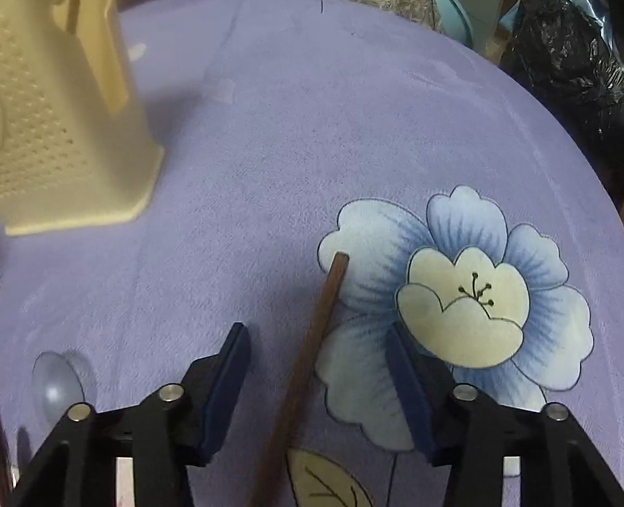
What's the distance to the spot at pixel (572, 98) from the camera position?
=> 0.342 m
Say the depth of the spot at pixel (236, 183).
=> 0.171 m
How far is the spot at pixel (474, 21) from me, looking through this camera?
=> 0.754 m
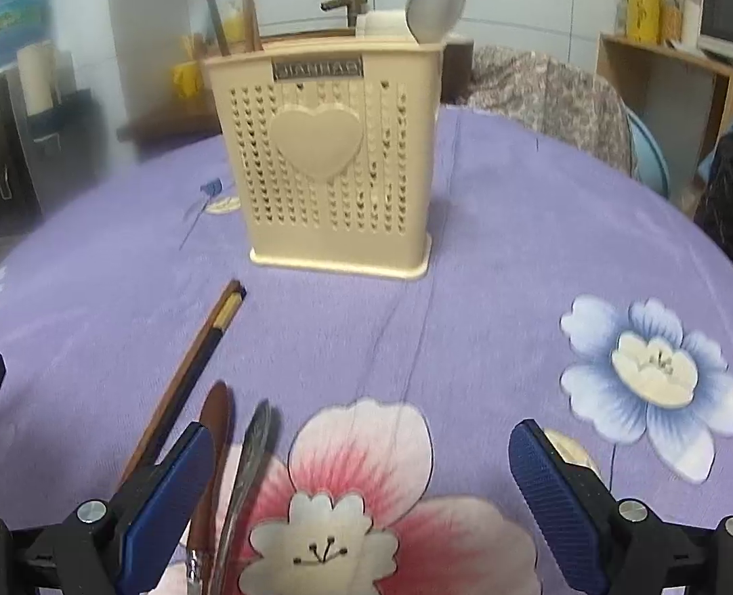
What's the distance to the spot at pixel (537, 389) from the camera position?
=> 0.208 m
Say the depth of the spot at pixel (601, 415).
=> 0.191 m
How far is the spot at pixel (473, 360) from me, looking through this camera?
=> 0.227 m
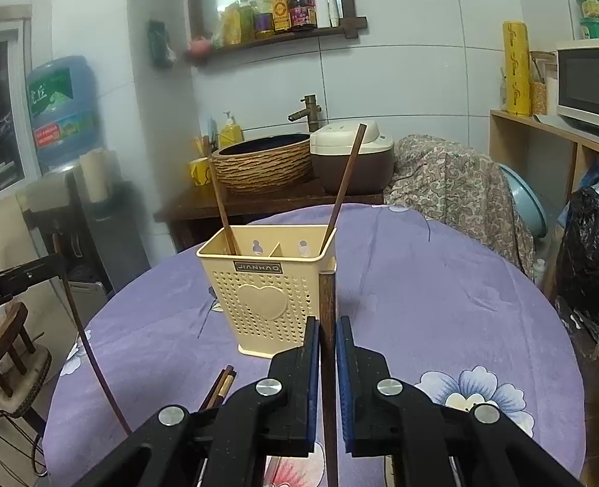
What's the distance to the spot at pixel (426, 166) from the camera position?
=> 0.815 m
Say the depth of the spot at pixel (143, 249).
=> 1.222 m
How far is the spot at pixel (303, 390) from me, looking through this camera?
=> 0.076 m
